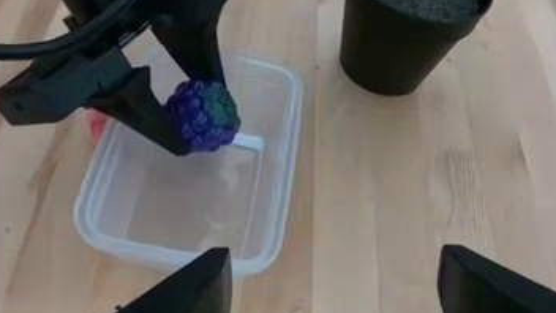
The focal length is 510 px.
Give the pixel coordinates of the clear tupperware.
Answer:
(191, 185)

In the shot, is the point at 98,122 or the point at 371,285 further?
the point at 98,122

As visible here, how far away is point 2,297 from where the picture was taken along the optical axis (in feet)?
1.00

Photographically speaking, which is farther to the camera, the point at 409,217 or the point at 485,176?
the point at 485,176

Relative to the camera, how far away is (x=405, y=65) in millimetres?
423

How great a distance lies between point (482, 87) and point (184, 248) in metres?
0.32

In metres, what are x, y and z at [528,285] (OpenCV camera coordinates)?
(0.041, 0.021, 0.082)

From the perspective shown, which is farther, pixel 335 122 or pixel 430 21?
pixel 335 122

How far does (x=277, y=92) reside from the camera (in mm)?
394

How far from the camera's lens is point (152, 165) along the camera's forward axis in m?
0.38

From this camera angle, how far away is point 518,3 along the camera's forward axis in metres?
0.58

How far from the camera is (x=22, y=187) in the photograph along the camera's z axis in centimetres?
34.9

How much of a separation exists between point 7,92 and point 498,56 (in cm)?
45.1

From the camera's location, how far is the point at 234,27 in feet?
1.58

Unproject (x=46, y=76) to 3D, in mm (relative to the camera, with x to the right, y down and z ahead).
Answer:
(-111, -38, 248)

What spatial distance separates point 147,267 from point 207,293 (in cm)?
26.3

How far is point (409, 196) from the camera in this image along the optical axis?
39.8 cm

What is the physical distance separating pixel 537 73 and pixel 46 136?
0.46 m
